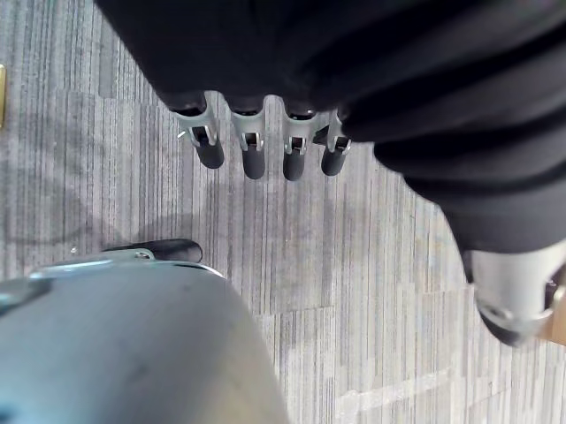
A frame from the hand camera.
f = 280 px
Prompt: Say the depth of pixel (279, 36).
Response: 61 millimeters

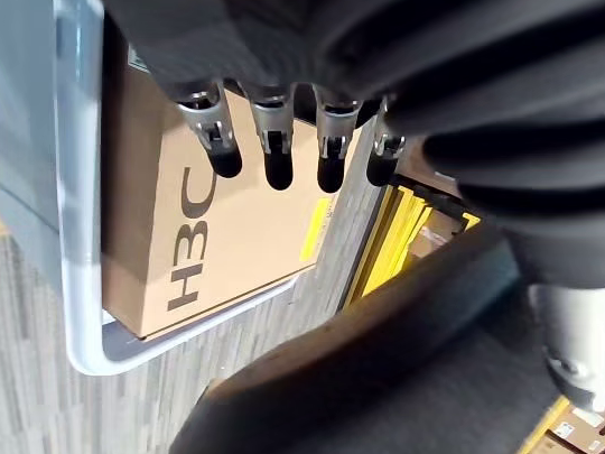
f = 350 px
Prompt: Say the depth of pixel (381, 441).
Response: 86 millimeters

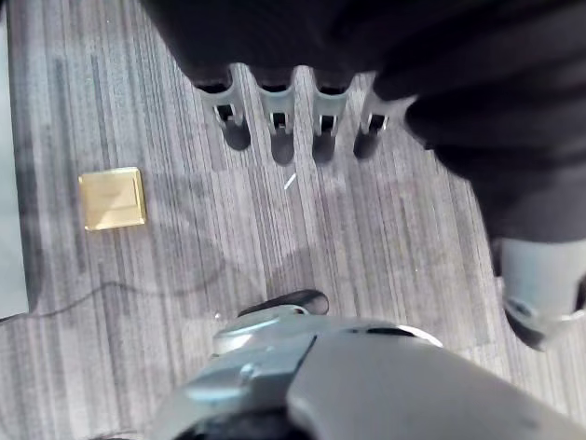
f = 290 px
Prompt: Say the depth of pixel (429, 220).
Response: 645 millimeters

